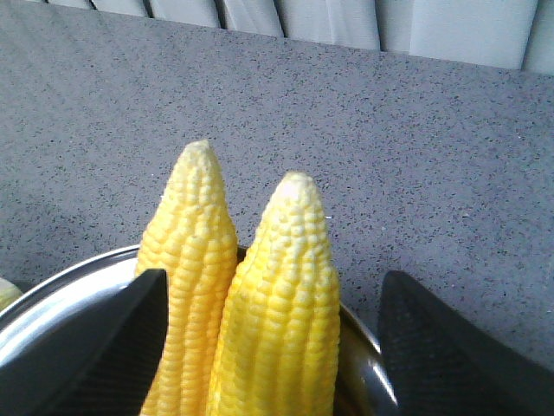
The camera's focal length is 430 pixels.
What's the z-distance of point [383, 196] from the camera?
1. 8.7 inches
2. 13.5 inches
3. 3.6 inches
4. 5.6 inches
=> 2.
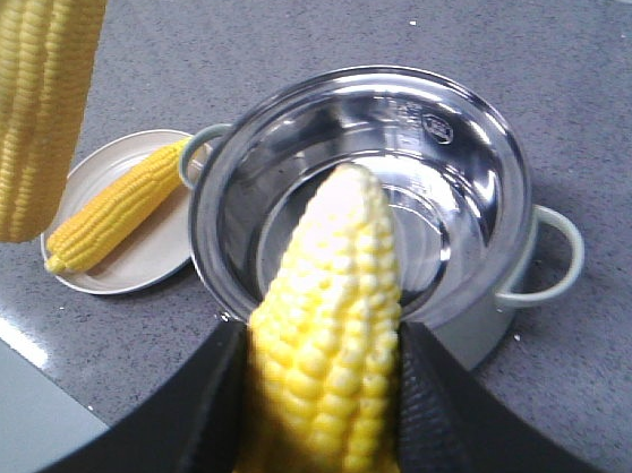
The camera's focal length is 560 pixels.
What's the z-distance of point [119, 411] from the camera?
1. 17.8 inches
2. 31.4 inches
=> 1.
